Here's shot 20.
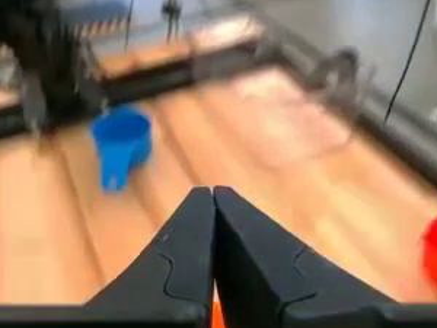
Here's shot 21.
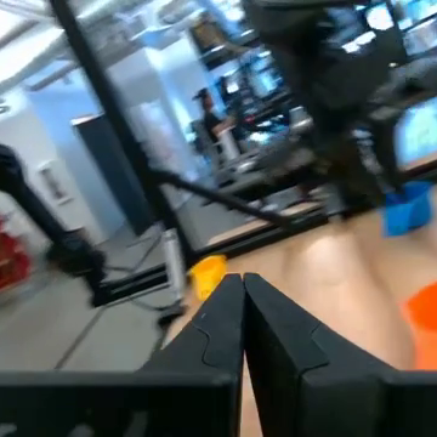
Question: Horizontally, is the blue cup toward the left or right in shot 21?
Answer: right

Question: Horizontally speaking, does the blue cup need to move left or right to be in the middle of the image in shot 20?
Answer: right

